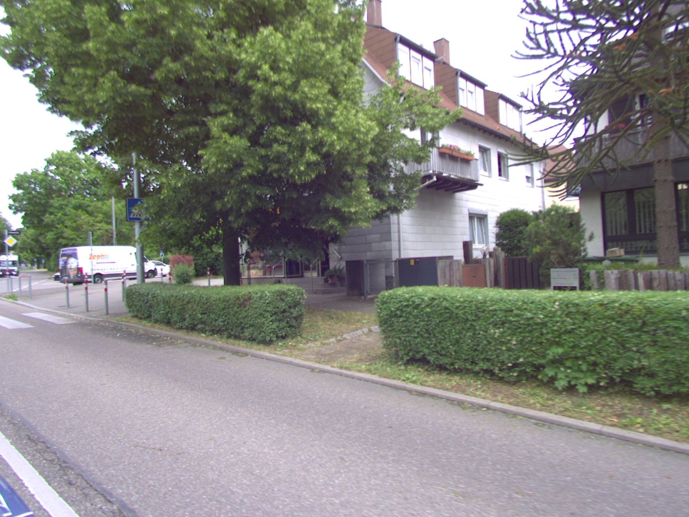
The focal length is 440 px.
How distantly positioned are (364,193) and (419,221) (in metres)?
7.83

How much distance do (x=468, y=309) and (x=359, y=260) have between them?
8.94m

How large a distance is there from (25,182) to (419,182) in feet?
180

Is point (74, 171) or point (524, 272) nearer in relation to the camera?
point (524, 272)

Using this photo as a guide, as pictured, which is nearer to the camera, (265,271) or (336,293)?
(336,293)

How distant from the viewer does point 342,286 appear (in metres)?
16.2

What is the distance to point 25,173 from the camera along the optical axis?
50849mm

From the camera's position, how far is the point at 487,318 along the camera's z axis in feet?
16.1

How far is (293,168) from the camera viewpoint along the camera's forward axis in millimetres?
7941

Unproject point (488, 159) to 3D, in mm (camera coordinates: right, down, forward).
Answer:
(6595, -4417, 20404)

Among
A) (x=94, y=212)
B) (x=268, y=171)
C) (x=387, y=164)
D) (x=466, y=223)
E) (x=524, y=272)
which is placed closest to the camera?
(x=268, y=171)

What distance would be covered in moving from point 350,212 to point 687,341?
5.71 metres

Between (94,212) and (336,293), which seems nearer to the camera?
(336,293)

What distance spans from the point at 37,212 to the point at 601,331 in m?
62.8

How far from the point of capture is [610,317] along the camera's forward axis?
4.17 metres

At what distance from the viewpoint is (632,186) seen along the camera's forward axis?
40.0 feet

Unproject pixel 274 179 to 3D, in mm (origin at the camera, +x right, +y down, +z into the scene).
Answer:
(-1338, -1470, 8455)

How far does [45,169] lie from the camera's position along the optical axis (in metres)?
52.7

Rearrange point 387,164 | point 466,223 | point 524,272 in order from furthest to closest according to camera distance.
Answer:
point 466,223
point 524,272
point 387,164

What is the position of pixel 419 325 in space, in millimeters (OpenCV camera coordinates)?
(1568, 1346, 9281)

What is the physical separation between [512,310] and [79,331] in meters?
9.35

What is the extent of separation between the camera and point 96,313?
510 inches

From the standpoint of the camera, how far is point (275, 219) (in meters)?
10.3
